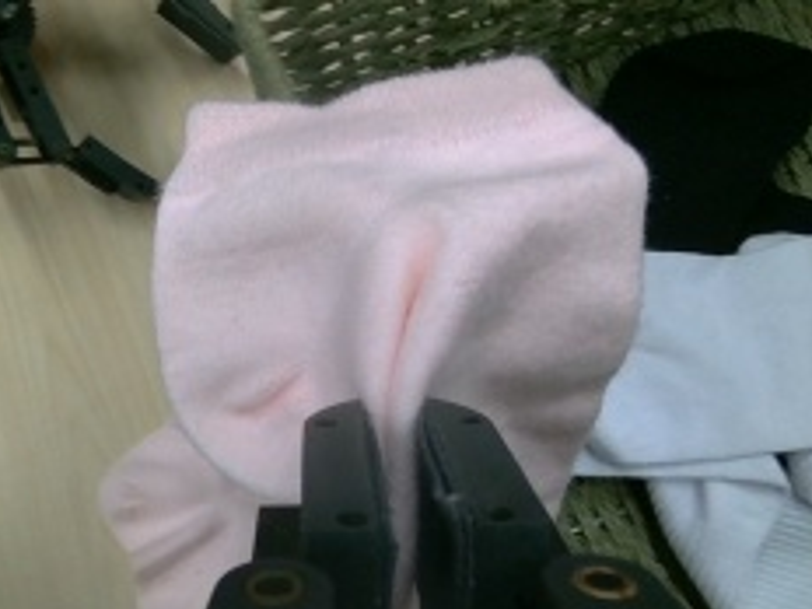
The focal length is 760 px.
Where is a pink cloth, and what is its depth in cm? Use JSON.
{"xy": [400, 232], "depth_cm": 11.4}
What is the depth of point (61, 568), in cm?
32.2
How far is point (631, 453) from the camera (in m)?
0.27
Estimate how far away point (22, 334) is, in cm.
34.8
